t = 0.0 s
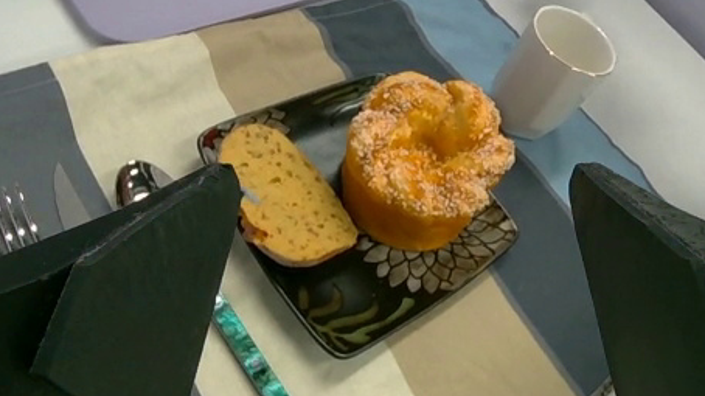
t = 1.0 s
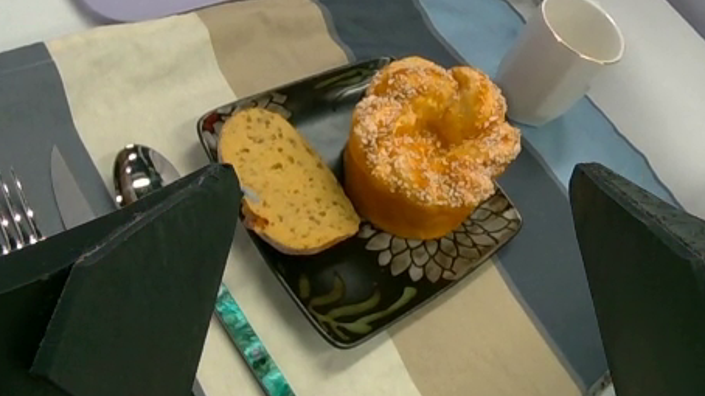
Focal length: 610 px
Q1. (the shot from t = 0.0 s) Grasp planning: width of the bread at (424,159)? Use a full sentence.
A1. To grasp the bread at (424,159), the gripper must open about 11.0 centimeters.

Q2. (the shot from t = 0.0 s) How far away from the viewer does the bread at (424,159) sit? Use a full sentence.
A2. The depth of the bread at (424,159) is 43.1 centimeters.

